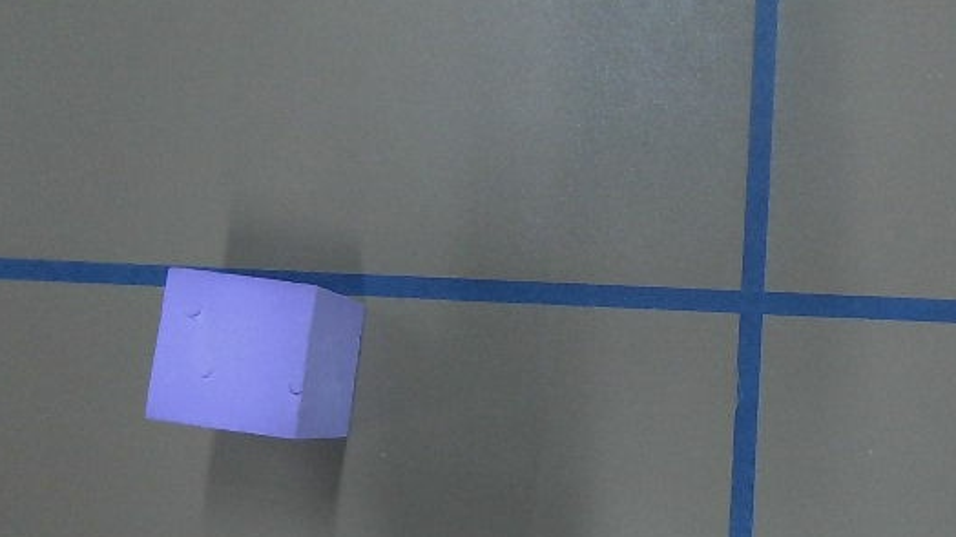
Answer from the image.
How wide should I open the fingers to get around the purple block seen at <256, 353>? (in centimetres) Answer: ~8.1 centimetres
